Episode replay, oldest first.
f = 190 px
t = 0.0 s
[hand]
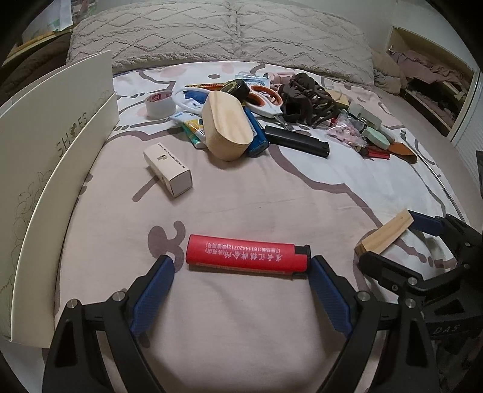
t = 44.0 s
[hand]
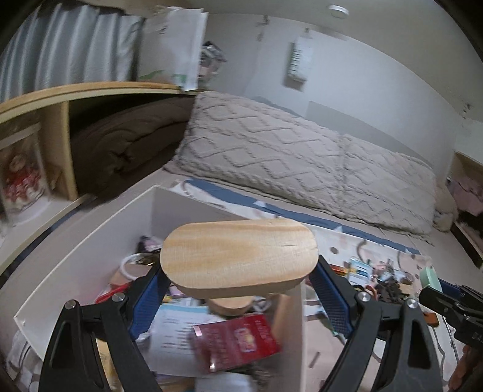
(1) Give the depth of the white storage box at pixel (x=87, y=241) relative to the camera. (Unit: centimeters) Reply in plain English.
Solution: 15.9 cm.
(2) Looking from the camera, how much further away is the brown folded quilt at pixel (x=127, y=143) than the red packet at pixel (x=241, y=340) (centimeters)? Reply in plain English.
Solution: I'd say 24.2 cm.
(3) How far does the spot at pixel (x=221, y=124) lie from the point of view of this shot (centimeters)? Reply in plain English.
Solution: Roughly 65.9 cm from the viewpoint.
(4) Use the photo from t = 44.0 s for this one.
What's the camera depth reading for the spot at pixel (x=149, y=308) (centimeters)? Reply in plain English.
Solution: I'd estimate 7.2 cm.
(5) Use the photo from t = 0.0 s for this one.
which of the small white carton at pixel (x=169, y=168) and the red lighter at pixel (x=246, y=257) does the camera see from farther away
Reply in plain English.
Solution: It's the small white carton.
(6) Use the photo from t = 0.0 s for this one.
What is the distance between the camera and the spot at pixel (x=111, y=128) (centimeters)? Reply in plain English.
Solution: The camera is 19.7 cm from the spot at pixel (x=111, y=128).
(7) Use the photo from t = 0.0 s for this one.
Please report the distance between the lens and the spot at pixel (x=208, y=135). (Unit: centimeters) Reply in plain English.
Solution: I'd estimate 15.7 cm.
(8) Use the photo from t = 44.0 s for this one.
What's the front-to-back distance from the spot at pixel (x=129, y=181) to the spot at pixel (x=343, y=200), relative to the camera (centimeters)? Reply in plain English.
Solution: I'd say 21.3 cm.
